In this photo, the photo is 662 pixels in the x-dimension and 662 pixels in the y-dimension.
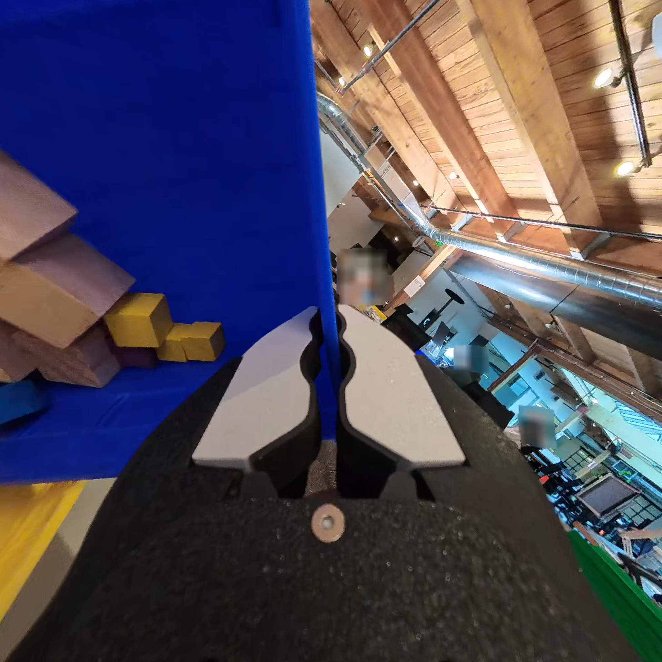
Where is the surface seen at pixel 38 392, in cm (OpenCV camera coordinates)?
(-17.7, 3.7, 16.8)

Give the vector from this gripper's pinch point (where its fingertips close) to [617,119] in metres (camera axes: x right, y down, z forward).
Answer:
(2.475, -1.823, 2.259)

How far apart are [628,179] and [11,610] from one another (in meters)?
4.38

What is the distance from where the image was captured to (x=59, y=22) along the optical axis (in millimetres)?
130

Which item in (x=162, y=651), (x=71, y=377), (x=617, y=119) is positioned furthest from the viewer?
(x=617, y=119)

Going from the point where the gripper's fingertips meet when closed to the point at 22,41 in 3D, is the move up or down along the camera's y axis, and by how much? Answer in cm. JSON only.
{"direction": "up", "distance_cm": 12.8}

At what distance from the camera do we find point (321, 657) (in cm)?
3.6

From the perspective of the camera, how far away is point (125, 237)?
0.552 feet

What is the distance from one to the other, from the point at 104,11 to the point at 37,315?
14.5 centimetres

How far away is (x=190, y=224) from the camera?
0.547 ft

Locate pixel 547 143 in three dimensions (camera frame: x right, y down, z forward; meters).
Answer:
(2.155, -1.870, 2.766)

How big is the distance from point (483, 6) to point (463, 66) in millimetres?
1021

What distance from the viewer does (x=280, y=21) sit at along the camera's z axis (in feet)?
0.42

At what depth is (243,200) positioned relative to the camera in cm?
16.1

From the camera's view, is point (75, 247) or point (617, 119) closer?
point (75, 247)

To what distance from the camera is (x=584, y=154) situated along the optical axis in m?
2.88

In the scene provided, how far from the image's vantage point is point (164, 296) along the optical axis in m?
0.18

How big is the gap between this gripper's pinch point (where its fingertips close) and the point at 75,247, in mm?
149

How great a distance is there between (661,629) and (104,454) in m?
1.21

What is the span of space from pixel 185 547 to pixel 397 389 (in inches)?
2.35

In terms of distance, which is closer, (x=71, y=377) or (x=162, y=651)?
(x=162, y=651)

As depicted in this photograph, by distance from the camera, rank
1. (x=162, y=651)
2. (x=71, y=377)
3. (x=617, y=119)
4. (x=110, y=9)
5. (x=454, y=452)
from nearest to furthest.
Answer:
(x=162, y=651) → (x=454, y=452) → (x=110, y=9) → (x=71, y=377) → (x=617, y=119)

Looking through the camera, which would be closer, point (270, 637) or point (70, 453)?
point (270, 637)

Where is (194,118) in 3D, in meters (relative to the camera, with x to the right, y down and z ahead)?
(-0.071, -0.112, 0.146)

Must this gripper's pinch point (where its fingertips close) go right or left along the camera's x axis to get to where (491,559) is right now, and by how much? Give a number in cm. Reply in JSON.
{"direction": "right", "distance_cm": 2.7}

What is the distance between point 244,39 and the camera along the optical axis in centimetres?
13.2

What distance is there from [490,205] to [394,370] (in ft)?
17.09
